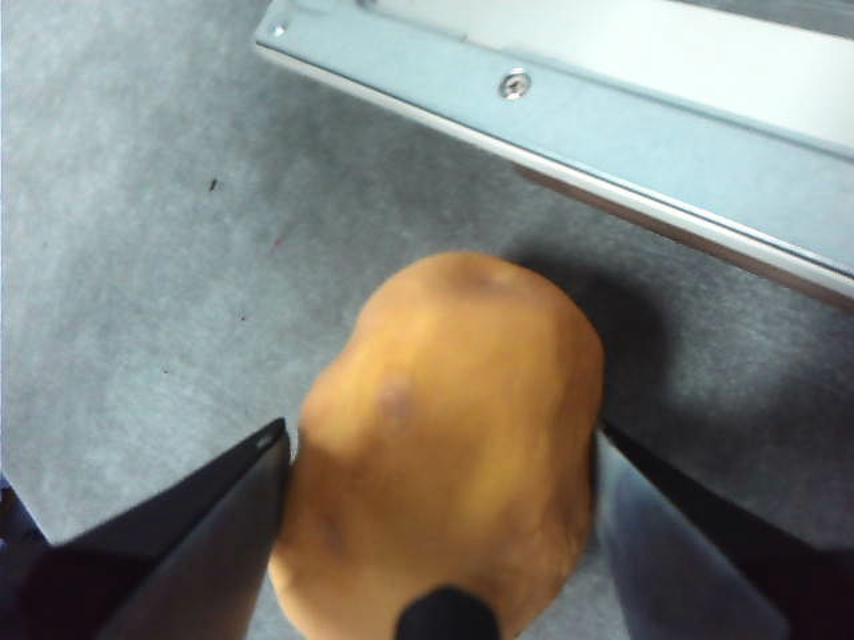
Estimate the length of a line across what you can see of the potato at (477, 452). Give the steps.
Physical span ≈ 5.9 cm
Opposite edges: (299, 439), (595, 461)
Span in the image = sqrt((595 - 299)^2 + (461 - 439)^2) = 297 px
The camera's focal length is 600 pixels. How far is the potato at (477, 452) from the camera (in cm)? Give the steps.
Depth = focal length * physical span / span in the image = 600 * 5.9 / 297 = 11.9 cm
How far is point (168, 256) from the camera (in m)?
0.230
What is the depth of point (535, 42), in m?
0.128
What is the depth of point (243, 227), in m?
0.215
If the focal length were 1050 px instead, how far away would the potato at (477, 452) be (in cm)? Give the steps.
Depth = focal length * physical span / span in the image = 1050 * 5.9 / 297 = 20.9 cm
